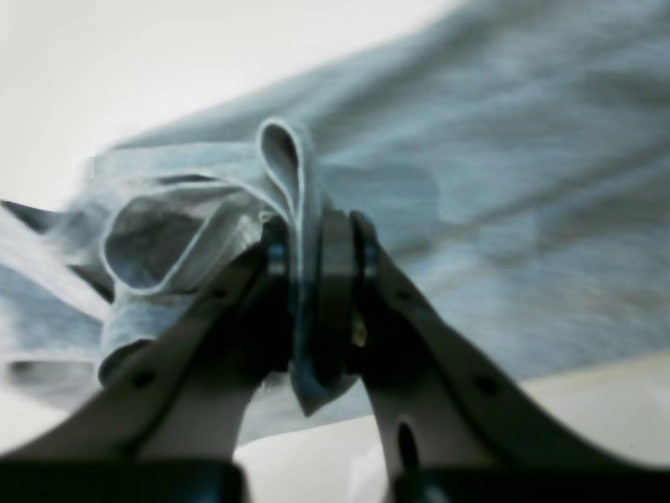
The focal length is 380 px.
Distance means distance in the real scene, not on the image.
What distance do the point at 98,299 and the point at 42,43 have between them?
5.20 inches

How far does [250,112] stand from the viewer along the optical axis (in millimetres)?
178

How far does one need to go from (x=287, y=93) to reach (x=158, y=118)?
0.221ft

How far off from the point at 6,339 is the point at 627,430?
328 mm

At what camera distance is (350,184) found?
0.516ft

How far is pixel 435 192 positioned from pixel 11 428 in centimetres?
27.3

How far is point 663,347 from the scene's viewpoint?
6.66 inches

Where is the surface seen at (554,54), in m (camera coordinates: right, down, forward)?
(0.088, -0.079, 0.154)

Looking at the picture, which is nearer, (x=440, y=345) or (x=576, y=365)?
(x=440, y=345)

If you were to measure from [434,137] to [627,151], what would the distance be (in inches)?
3.06

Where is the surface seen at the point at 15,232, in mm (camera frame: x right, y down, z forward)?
(-168, -10, 194)

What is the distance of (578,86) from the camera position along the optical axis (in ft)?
0.509

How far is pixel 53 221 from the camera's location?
0.194m

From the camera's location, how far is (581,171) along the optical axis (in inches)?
6.23

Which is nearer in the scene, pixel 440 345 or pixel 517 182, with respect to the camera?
pixel 440 345

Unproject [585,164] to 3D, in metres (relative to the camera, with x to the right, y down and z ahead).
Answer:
(0.103, -0.036, 0.158)

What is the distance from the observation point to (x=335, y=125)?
158 mm

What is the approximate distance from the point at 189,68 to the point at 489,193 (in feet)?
0.492

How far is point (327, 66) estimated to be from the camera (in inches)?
6.68

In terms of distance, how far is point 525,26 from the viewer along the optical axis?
0.154 meters
